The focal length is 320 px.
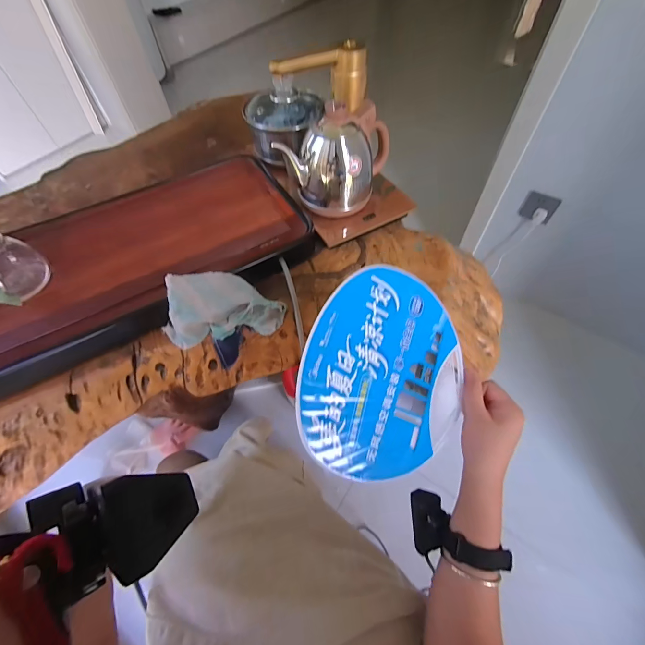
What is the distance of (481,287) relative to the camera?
0.618m

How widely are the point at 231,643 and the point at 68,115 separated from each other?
2532 mm

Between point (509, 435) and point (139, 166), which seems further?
point (139, 166)

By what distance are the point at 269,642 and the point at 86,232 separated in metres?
0.614

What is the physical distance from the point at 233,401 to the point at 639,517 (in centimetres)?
134.2

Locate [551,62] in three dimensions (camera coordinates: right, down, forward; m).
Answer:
(0.530, -0.602, 0.746)

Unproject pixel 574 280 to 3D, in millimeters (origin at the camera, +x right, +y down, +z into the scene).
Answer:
(805, -135, 1027)

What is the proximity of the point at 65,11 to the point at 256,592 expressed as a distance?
2.522m

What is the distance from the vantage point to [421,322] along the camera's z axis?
1.244 ft

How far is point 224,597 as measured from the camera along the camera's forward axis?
12.83 inches

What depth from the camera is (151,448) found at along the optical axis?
970mm

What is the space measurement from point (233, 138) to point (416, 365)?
0.779 metres

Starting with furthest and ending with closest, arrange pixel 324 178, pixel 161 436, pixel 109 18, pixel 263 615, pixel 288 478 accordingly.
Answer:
pixel 109 18 > pixel 161 436 > pixel 324 178 > pixel 288 478 > pixel 263 615

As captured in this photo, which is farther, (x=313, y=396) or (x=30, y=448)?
(x=30, y=448)

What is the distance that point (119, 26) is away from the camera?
5.292 ft

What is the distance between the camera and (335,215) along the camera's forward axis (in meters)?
0.603

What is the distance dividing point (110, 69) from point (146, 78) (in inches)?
7.29

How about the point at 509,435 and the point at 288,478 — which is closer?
the point at 509,435

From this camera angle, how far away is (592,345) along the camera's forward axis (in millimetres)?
1049

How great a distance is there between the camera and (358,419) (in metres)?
0.336

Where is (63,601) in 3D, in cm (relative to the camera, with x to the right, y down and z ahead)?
(-8.1, 8.8, 10.2)

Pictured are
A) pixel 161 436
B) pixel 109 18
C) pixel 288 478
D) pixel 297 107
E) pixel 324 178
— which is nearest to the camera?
pixel 288 478

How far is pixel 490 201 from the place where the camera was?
1041 mm
